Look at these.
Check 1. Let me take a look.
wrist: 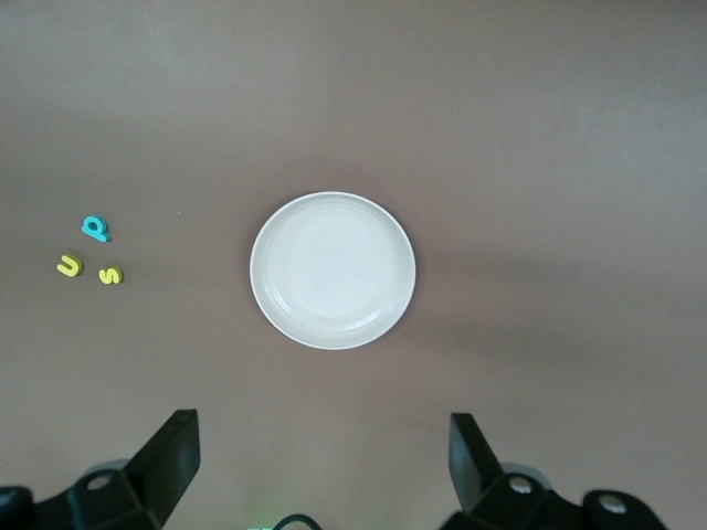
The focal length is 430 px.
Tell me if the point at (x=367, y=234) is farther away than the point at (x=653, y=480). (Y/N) N
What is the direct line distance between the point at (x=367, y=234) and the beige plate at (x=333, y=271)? approx. 2.5 in
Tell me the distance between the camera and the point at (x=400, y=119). approx. 19.2 in
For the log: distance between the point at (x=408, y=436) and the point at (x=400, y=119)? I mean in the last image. approx. 16.8 in
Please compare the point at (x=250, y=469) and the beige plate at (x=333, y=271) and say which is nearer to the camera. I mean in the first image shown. the beige plate at (x=333, y=271)
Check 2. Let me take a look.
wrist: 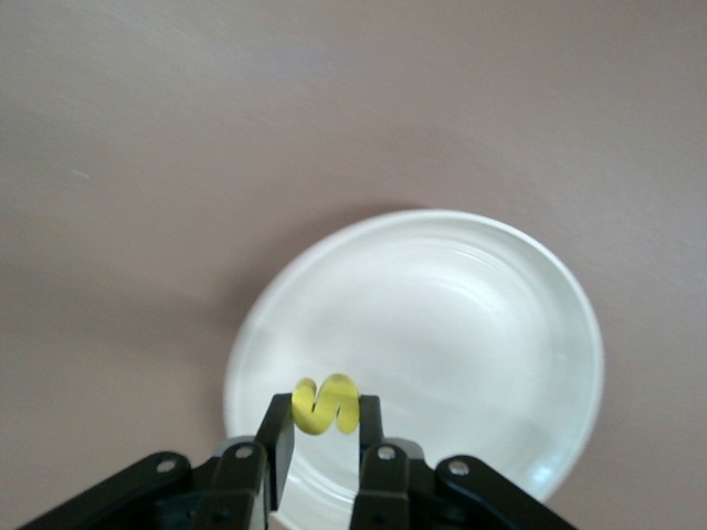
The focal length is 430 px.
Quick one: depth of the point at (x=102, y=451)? approx. 9.1 in
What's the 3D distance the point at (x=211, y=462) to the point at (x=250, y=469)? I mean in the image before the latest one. approx. 2.3 in
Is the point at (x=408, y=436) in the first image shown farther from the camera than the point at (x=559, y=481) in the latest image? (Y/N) Y
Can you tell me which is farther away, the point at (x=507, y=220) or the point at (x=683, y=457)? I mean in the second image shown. the point at (x=683, y=457)
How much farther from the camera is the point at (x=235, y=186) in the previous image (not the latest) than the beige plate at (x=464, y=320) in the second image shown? 10.9 in
